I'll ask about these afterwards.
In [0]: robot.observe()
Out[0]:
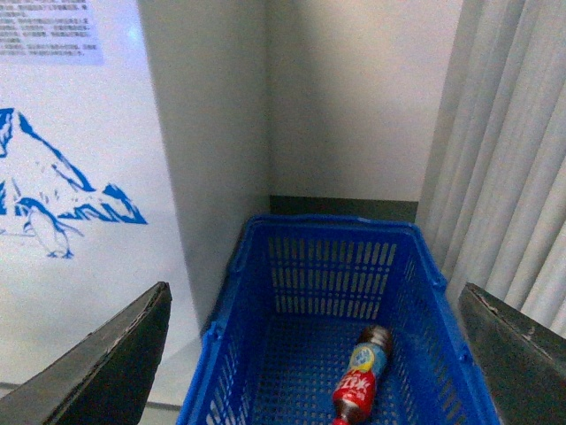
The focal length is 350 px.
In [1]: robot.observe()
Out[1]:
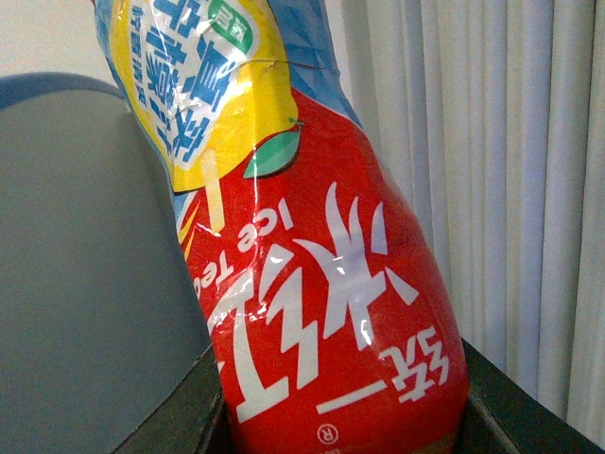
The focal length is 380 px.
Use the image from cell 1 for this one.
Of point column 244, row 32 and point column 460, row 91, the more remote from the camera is point column 460, row 91.
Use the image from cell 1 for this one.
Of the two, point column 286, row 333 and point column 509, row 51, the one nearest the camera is point column 286, row 333.
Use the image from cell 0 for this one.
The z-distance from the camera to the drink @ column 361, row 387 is 0.586 m.
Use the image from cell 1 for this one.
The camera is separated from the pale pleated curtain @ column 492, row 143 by 0.403 m.
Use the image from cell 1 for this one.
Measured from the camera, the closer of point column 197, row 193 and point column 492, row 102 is point column 197, row 193.
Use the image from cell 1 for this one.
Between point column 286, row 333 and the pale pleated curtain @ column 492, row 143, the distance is 0.413 m.
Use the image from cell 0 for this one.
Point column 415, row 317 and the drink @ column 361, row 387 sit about 0.148 m from each other.
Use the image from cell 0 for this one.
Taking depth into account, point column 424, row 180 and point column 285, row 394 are 0.572 m apart.
